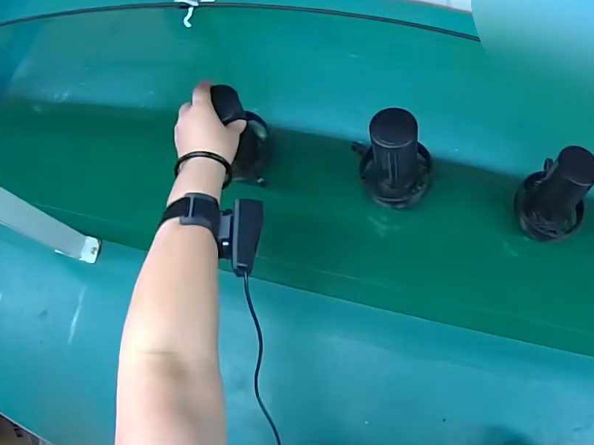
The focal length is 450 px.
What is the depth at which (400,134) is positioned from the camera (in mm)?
495

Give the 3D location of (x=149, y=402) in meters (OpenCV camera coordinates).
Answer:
(-0.098, 0.109, 0.259)

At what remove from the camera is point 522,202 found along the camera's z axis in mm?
557

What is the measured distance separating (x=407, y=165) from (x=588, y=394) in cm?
40.4

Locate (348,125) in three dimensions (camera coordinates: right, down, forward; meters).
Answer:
(0.075, -0.148, 0.674)

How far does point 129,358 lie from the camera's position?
0.295 m

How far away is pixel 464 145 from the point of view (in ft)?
2.137

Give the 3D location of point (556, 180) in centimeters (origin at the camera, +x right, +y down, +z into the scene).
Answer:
(29.7, -5.7, 46.4)

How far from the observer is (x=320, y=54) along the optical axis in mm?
750

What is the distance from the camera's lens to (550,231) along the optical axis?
530 millimetres

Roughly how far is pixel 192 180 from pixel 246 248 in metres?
0.086

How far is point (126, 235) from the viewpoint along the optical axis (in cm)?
68.7

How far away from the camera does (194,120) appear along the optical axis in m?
0.472

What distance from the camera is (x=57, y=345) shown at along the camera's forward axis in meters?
0.646
